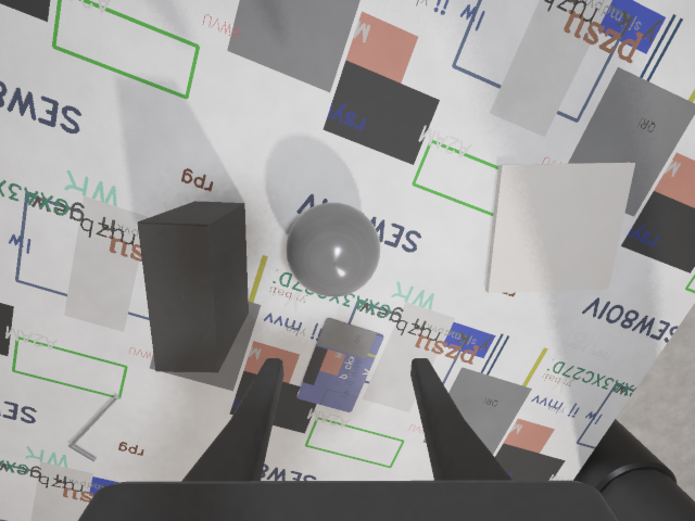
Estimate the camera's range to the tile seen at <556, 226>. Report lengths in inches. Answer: About 11.2 inches.
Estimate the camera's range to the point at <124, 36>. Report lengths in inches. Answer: About 9.3 inches.
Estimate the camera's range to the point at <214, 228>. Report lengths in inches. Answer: About 7.9 inches.
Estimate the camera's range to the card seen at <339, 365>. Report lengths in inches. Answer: About 12.5 inches.
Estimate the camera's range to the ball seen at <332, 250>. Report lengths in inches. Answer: About 8.6 inches.
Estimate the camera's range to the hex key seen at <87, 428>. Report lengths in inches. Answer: About 12.7 inches.
